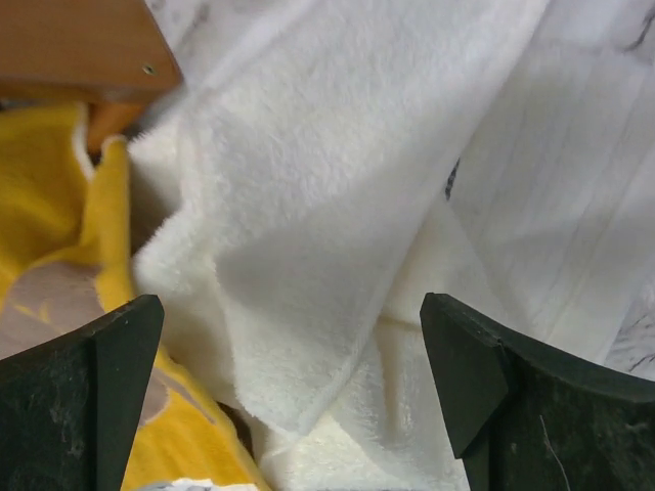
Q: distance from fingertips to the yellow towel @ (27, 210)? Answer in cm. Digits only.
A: 14.9
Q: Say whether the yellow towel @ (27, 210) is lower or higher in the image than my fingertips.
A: higher
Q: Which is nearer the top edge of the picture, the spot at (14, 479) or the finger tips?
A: the finger tips
